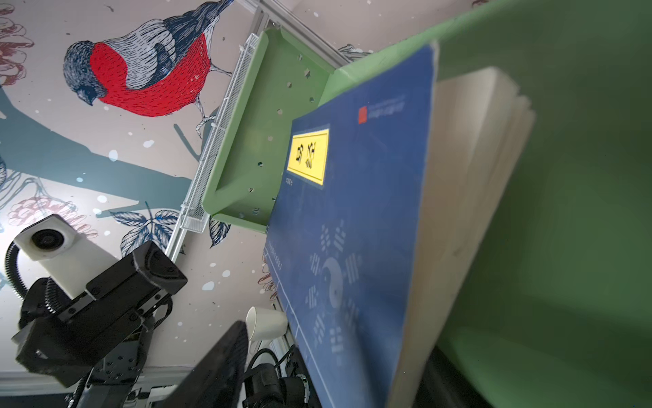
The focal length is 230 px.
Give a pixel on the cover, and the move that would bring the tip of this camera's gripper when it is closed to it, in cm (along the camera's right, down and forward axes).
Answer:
(352, 211), offset (1.4, -4.5, 1.2)

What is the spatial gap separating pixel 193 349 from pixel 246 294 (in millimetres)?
227

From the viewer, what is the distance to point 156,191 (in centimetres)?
59.6

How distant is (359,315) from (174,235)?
26.23 inches

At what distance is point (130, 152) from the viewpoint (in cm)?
55.3

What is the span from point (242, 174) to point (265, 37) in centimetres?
13.2

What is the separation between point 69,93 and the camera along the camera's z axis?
0.48m

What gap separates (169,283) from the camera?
0.820ft

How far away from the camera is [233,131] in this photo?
0.24 m

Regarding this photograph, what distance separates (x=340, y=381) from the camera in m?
0.10

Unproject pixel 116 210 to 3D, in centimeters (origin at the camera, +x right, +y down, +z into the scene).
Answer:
(-51.8, 2.5, 57.0)

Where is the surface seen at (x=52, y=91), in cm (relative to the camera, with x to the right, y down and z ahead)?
(-56.4, -21.1, 47.4)

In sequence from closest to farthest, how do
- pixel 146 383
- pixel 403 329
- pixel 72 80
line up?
1. pixel 403 329
2. pixel 72 80
3. pixel 146 383

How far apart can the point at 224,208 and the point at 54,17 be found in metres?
0.58

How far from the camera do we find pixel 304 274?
14.7cm

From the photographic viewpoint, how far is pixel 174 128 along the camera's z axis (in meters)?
0.58

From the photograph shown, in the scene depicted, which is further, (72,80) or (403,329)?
(72,80)

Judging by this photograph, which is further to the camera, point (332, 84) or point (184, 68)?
point (184, 68)
